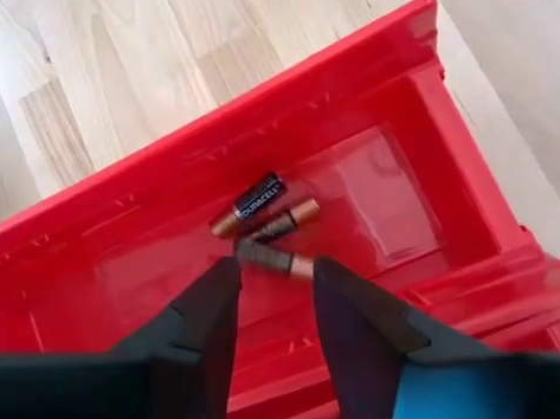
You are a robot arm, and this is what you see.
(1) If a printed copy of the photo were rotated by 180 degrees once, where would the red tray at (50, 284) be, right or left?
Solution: right
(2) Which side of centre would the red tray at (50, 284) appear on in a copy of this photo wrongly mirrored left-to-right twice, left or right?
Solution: left
